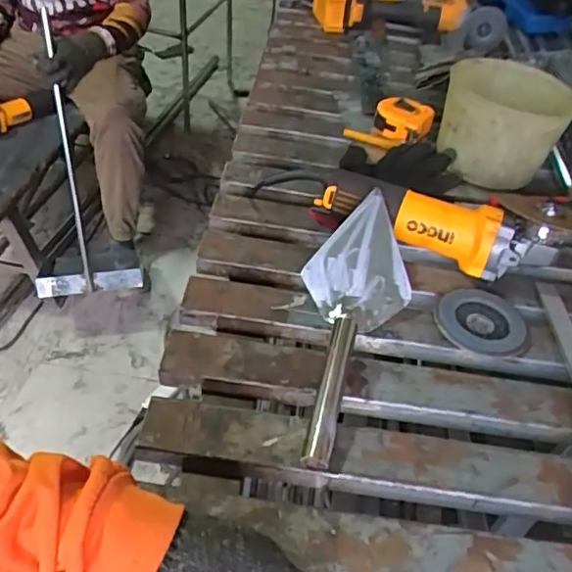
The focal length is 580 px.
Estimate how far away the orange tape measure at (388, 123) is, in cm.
84.0
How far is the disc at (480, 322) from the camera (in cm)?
58.8
